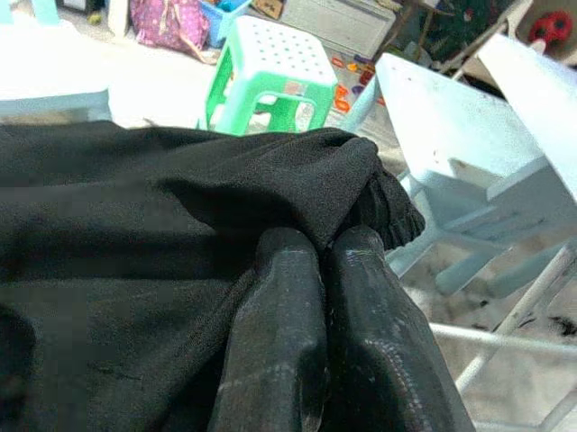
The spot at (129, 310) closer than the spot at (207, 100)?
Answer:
Yes
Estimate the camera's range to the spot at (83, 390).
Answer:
3.3 in or so.
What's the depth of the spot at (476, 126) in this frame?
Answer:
I'd say 38.6 in.
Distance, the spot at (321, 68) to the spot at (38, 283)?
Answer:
Around 35.9 in.
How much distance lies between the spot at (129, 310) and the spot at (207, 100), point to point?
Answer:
About 41.5 in apart.
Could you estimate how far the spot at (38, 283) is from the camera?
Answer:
Depth: 4.4 in.
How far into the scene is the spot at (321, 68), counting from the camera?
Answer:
Maybe 36.1 in.
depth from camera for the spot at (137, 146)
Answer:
I'd estimate 6.9 in.
